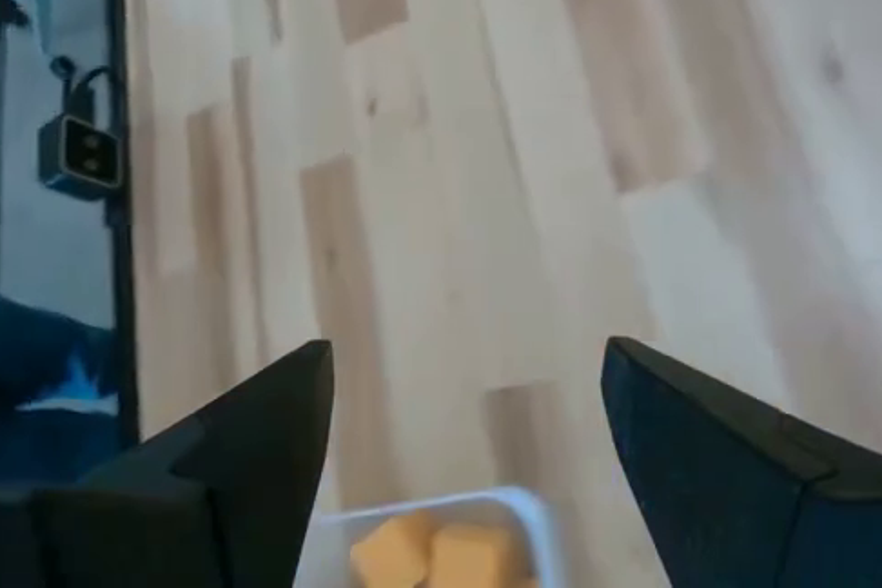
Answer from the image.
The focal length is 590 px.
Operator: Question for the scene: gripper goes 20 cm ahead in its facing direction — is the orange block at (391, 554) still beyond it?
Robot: no
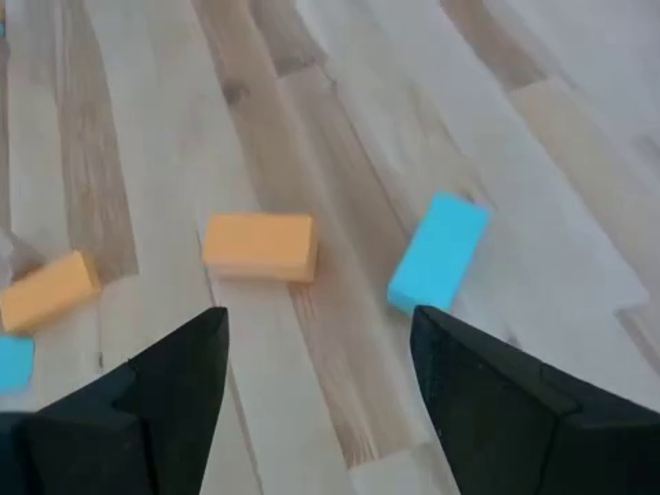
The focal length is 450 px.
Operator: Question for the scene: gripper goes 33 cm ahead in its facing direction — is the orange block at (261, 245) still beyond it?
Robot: no
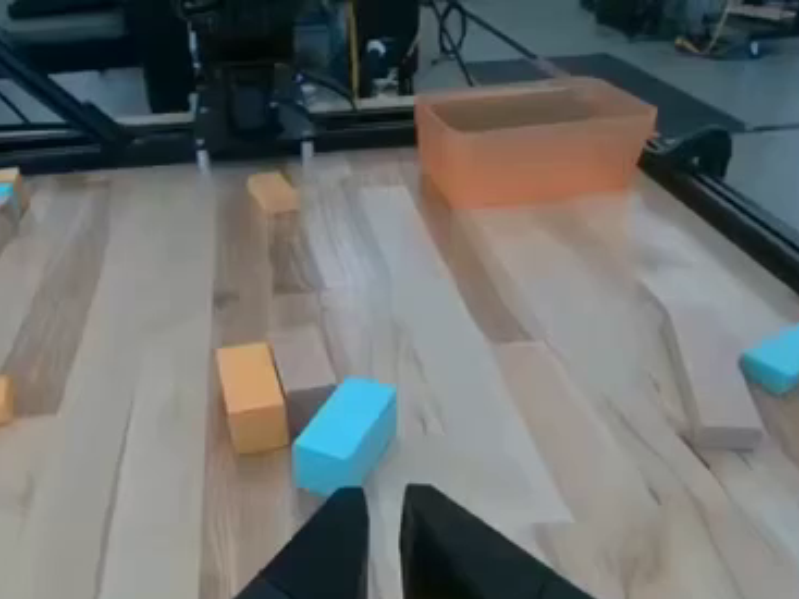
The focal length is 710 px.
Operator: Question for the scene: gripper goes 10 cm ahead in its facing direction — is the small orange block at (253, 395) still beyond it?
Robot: yes
